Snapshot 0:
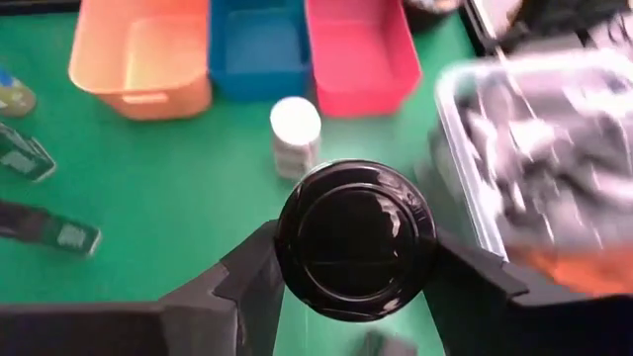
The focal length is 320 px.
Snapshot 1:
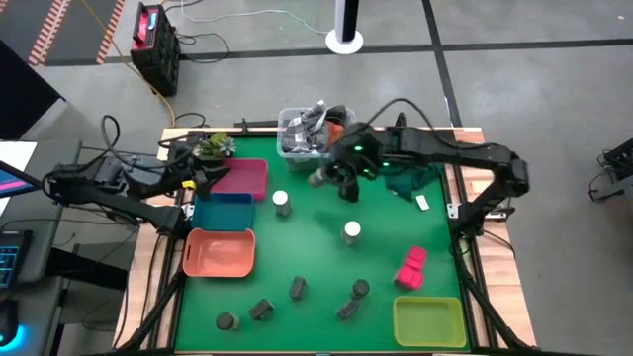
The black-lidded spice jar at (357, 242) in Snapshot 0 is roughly 1.8 inches across.
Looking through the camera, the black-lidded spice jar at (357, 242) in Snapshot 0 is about 3.5 inches away.
